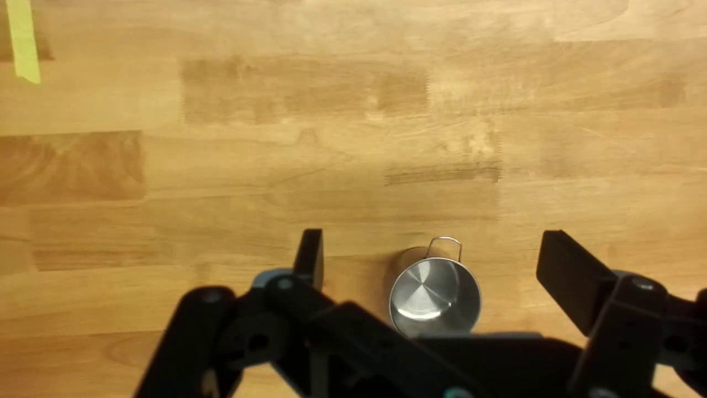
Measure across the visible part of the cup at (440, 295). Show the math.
Real size ~ 10.1 cm
Edges: (388, 299), (480, 293)
Size in pixels = sqrt((480 - 388)**2 + (299 - 293)**2) = 92 px
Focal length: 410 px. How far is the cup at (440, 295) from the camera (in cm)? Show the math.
Distance = focal length * real size / size in pixels = 410 * 10.1 / 92 = 45.0 cm
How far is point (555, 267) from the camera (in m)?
0.148
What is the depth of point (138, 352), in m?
0.473
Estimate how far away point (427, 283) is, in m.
0.471
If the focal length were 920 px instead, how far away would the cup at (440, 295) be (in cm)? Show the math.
Distance = focal length * real size / size in pixels = 920 * 10.1 / 92 = 101.0 cm
